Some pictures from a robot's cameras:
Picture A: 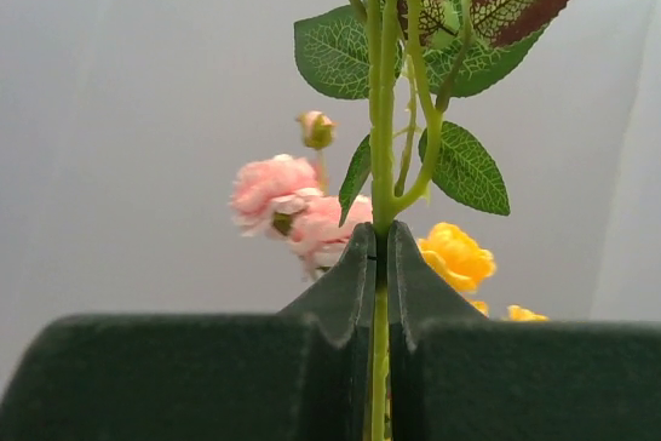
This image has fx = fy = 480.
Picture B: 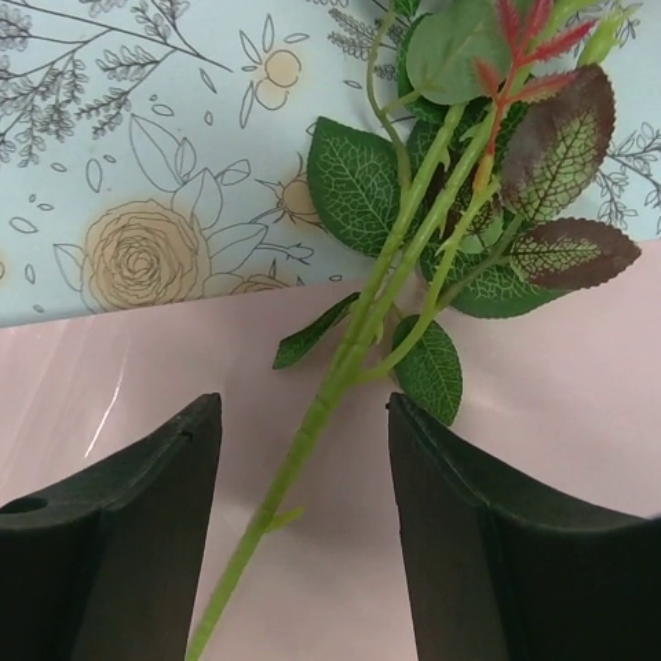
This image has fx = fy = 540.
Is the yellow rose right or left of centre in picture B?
Left

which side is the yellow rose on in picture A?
Right

